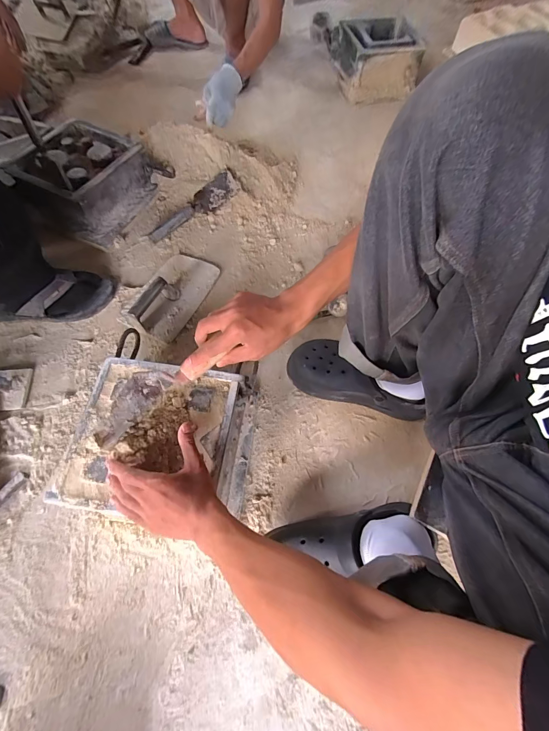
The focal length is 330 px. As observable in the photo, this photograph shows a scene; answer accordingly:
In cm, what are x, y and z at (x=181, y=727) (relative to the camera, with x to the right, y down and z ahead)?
(-12.8, 49.7, 44.6)

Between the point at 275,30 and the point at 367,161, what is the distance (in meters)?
0.466

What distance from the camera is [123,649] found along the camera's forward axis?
48.2 centimetres

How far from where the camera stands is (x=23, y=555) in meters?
0.538

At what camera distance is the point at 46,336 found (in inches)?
27.76

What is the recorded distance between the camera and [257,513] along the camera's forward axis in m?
0.558

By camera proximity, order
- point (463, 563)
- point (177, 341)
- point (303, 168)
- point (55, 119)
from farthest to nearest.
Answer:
point (55, 119)
point (303, 168)
point (177, 341)
point (463, 563)

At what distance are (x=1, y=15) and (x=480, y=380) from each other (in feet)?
3.201

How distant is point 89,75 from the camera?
114.6 centimetres

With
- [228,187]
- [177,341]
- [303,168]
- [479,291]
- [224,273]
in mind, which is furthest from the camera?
[303,168]

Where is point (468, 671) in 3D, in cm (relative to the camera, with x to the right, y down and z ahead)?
(9.1, 14.3, 15.2)

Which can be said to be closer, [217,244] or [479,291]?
[479,291]

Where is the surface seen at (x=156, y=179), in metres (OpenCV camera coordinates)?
(-0.321, -0.505, 0.885)

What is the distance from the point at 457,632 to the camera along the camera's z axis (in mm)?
172

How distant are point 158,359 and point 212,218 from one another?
414mm

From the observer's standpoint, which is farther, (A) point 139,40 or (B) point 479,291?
(A) point 139,40

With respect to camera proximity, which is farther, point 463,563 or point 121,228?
point 121,228

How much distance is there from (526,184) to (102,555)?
2.283 ft

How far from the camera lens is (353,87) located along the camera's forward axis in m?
1.117

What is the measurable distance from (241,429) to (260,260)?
1.449ft

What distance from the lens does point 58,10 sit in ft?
3.398

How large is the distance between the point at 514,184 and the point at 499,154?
0.024 meters

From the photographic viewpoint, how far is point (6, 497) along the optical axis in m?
0.569
